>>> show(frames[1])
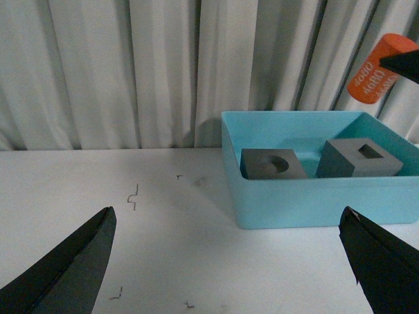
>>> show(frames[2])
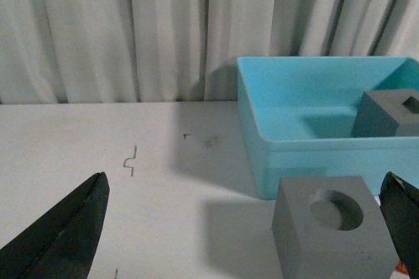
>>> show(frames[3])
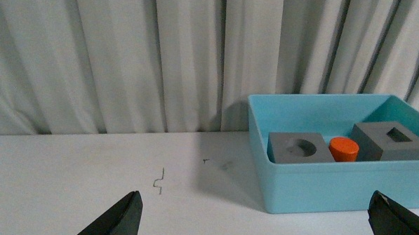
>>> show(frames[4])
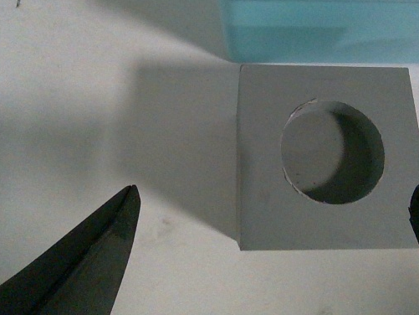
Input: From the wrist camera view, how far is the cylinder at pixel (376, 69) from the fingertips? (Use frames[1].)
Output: 27.9 centimeters
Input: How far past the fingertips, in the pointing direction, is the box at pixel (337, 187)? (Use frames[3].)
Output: 23.2 centimeters
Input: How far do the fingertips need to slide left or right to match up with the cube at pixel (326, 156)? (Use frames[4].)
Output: 3.6 centimeters right
